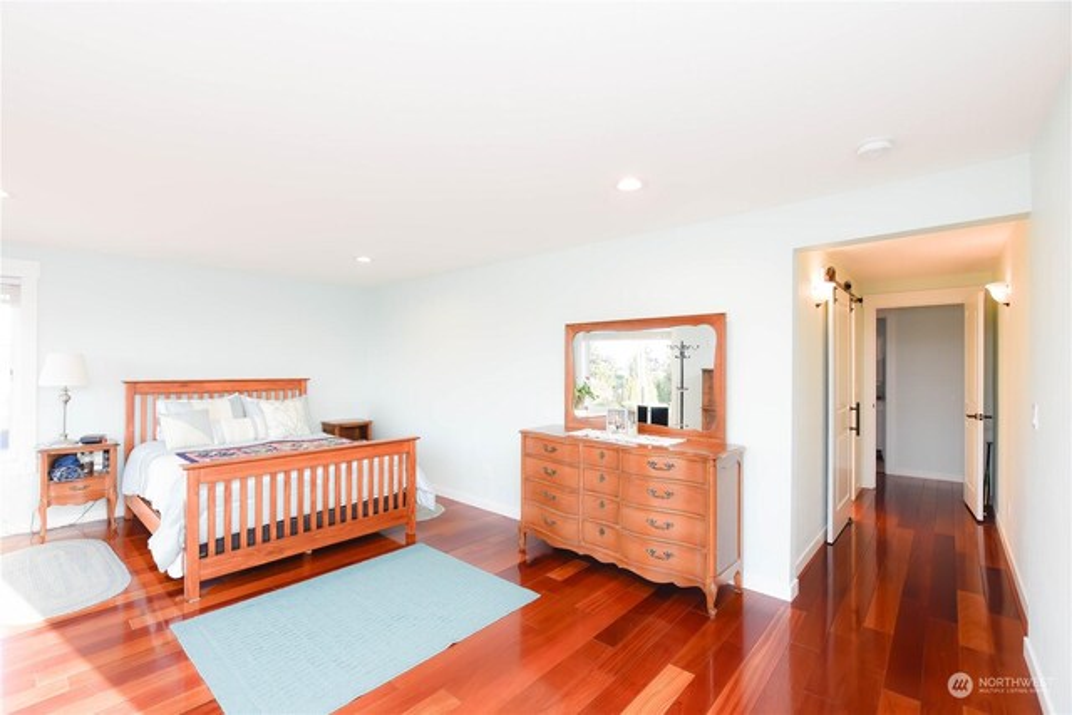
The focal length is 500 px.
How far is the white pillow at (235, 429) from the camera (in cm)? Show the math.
Edge pixels: (214, 433), (255, 429)
Physical size ~ 37.1 cm
Apparent size = sqrt((255 - 214)**2 + (433 - 429)**2) = 41 px
Distance = focal length * physical size / apparent size = 500 * 37.1 / 41 = 452.4 cm
